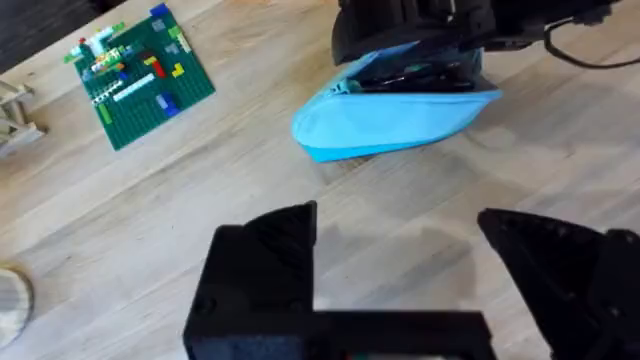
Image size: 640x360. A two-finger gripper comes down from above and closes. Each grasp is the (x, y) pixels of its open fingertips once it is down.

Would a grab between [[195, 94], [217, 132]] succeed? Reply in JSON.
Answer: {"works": false, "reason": "misses"}

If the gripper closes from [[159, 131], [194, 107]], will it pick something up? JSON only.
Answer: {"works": false, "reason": "misses"}

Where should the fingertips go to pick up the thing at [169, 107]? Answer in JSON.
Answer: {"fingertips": [[157, 113], [182, 98]]}

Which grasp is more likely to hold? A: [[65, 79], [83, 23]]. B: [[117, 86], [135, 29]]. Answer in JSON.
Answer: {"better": "B", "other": "slips"}

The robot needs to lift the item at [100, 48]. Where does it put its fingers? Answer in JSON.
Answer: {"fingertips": [[98, 82], [137, 32]]}

